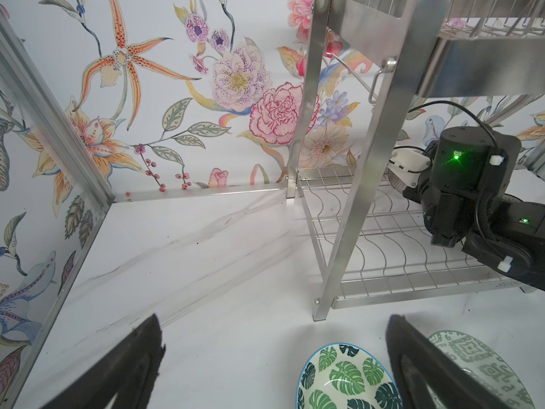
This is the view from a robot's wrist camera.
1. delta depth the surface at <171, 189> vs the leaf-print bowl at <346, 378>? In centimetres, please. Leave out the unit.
28.5
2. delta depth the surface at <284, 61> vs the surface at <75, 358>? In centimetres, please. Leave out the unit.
10.3
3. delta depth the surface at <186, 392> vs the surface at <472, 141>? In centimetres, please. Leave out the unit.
6.4
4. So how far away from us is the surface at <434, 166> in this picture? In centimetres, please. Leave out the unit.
28.2
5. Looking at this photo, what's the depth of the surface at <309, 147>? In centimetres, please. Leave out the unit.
57.1
